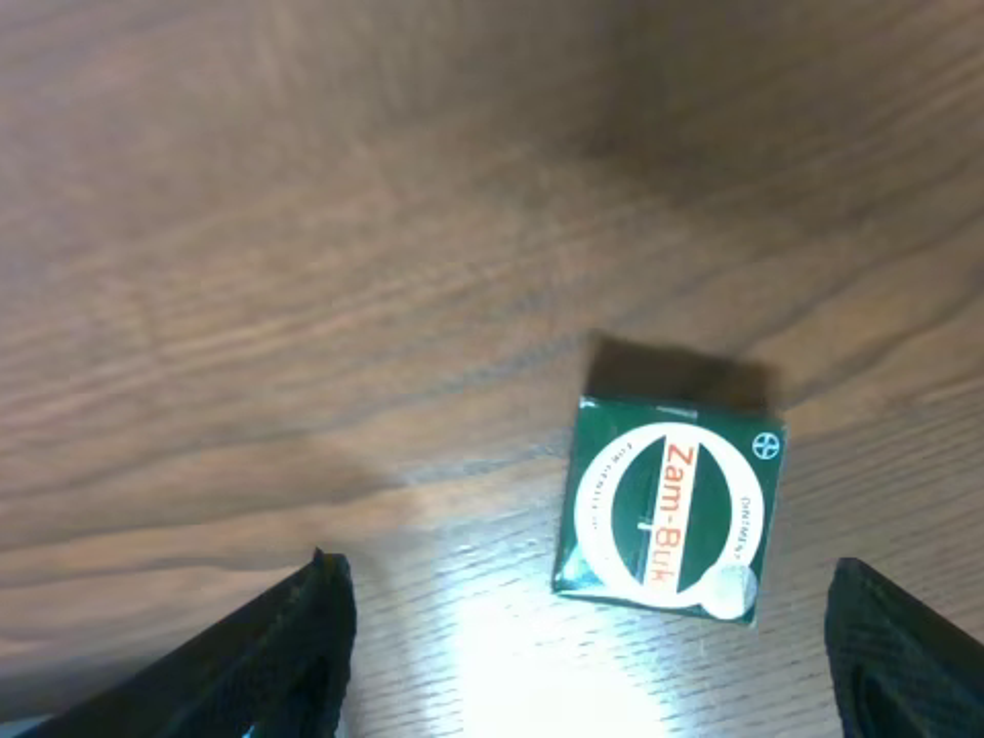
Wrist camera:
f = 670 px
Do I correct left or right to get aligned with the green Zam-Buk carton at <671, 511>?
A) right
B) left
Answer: A)
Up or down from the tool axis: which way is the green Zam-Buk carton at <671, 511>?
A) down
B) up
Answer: A)
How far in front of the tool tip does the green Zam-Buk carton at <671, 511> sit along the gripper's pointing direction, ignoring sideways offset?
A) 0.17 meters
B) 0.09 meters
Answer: B)
